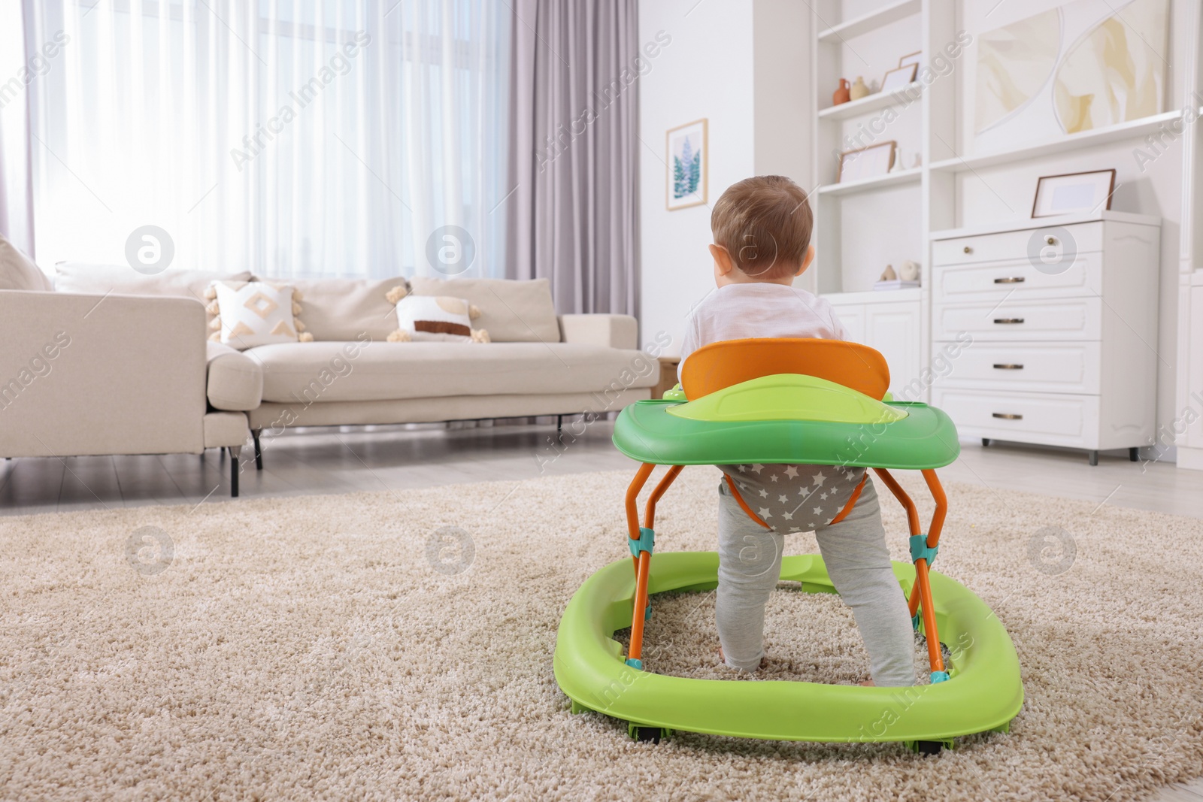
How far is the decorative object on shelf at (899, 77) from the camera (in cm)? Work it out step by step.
Edge pixels: (881, 91), (918, 63)
Physical span ~ 22.6 cm
Span in pixels = sqrt((918 - 881)**2 + (91 - 63)**2) = 46 px
Focal length ~ 820 px
Distance = focal length * physical span / span in pixels = 820 * 22.6 / 46 = 402.9 cm
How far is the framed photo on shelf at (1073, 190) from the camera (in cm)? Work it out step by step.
Edge pixels: (1034, 198), (1113, 189)
Physical span ~ 31.6 cm
Span in pixels = sqrt((1113 - 1034)**2 + (198 - 189)**2) = 80 px
Distance = focal length * physical span / span in pixels = 820 * 31.6 / 80 = 323.9 cm
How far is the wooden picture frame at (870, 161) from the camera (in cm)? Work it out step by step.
Edge pixels: (839, 168), (895, 155)
Physical span ~ 29.3 cm
Span in pixels = sqrt((895 - 839)**2 + (168 - 155)**2) = 57 px
Distance = focal length * physical span / span in pixels = 820 * 29.3 / 57 = 421.5 cm
